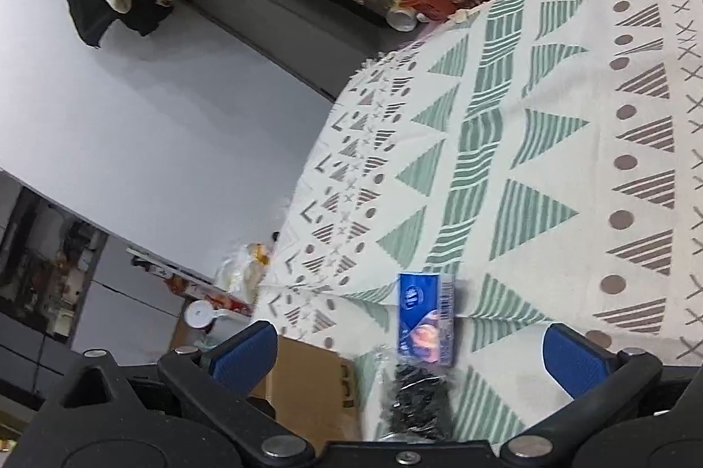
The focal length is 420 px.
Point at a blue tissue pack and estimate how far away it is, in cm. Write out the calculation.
Location: (425, 293)
Endpoints: (425, 273), (425, 361)
Span in pixels = 361 - 273 = 88 px
True span: about 6.9 cm
Distance from the camera = focal length * true span / span in pixels = 420 * 6.9 / 88 = 32.9 cm
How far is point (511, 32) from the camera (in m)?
0.453
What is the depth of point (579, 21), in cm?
36.1
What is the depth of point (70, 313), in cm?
193.0
